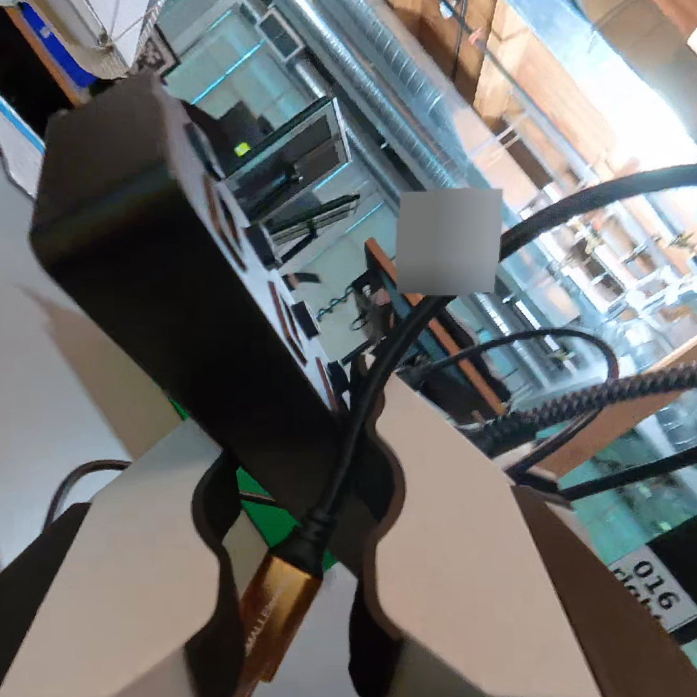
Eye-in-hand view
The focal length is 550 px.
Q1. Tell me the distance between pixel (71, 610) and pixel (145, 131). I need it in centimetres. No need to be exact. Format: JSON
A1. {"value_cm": 7}

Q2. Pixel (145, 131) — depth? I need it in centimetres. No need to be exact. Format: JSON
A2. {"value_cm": 8}

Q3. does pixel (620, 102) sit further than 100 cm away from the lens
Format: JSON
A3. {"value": true}

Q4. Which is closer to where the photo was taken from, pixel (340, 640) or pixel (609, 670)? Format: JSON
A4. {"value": "pixel (609, 670)"}

